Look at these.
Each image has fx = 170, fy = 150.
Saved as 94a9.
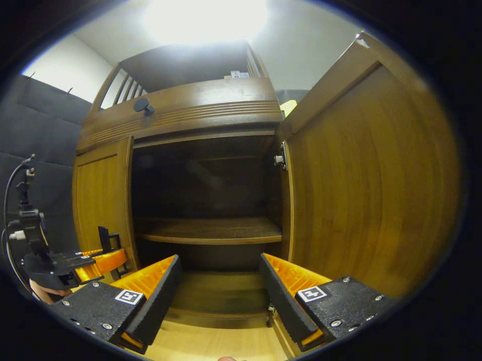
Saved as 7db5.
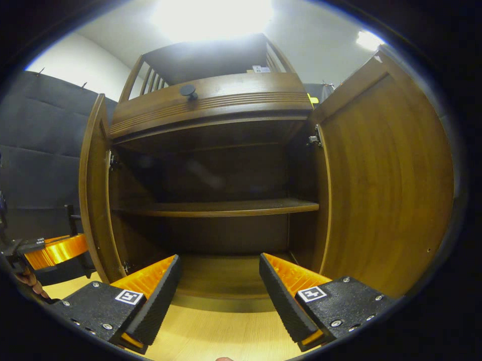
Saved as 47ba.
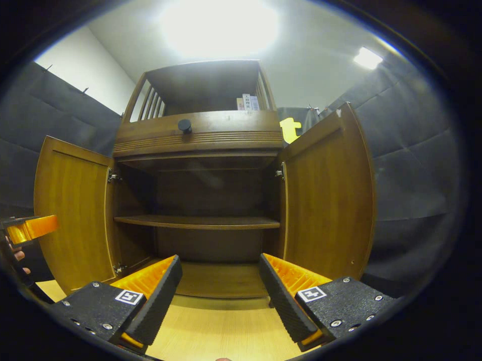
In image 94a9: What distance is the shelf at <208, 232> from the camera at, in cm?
Looks like 33.4 centimetres.
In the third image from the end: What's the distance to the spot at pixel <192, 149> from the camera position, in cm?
38.5 centimetres from the camera.
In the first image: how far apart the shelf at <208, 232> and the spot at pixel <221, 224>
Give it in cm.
They're about 8.5 centimetres apart.
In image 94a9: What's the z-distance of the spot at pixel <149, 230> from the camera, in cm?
Close to 31.9 centimetres.
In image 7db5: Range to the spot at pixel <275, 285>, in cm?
The camera is 9.5 centimetres from the spot at pixel <275, 285>.
